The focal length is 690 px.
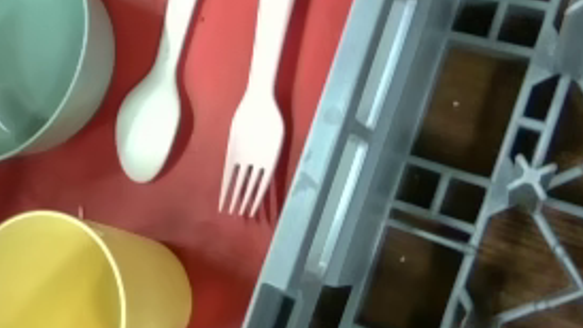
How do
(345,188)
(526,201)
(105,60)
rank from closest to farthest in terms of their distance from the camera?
1. (345,188)
2. (526,201)
3. (105,60)

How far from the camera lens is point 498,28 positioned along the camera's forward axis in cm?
28.2

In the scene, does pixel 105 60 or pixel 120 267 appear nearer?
pixel 120 267

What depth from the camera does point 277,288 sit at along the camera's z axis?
0.684 ft

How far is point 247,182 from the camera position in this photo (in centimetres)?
31.4

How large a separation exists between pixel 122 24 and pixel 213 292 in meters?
0.143

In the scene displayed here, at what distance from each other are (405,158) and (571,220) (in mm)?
62

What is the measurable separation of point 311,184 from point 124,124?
0.495 feet

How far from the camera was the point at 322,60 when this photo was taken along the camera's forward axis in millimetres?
310

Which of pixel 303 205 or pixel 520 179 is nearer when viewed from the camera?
pixel 303 205

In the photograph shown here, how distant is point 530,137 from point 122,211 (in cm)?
18.4

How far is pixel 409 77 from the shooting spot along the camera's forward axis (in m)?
0.261

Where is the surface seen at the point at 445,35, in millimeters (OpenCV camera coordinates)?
(60, -52, 286)

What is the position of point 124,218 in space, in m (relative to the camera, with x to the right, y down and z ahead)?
(-0.082, 0.027, 0.333)

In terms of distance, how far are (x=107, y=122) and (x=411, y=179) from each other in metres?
0.151

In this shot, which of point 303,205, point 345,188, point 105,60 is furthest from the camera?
point 105,60

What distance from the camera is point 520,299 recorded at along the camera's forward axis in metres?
0.278

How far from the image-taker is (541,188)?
0.261m

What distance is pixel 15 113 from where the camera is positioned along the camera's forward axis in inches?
14.10

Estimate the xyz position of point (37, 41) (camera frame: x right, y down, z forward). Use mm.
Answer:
(-138, -66, 355)

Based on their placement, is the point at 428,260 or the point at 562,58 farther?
the point at 428,260

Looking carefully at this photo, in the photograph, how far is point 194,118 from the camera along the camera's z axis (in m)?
0.326

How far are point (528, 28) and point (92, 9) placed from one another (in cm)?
18.5
